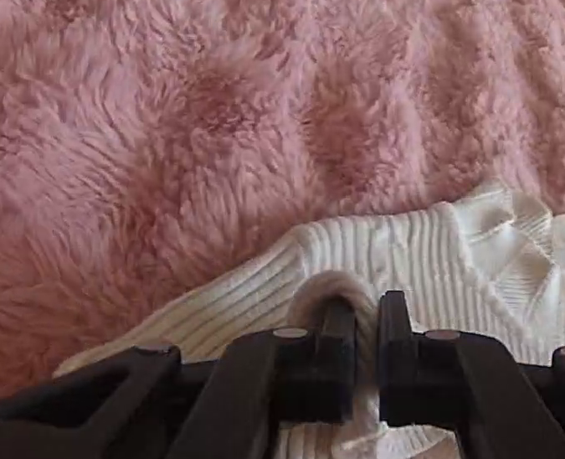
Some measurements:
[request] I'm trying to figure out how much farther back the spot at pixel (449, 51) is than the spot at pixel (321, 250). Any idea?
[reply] 13.1 centimetres
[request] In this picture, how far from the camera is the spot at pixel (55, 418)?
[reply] 8.3 centimetres
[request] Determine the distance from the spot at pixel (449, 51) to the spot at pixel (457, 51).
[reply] 0.5 centimetres
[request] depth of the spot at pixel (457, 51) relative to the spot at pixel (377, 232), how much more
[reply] 11.1 centimetres
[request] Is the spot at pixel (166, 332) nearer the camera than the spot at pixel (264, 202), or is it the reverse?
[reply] The spot at pixel (166, 332)
